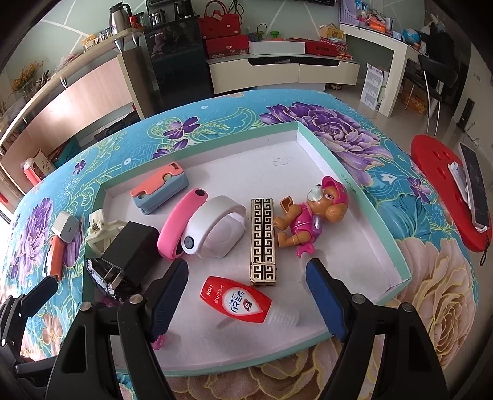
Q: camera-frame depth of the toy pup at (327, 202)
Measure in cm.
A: It's about 14.9 cm away.
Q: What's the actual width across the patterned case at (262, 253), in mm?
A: My estimate is 19 mm.
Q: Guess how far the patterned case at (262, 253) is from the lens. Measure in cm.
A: Looks like 14.8 cm.
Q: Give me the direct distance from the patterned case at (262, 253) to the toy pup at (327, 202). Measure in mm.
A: They're about 70 mm apart.
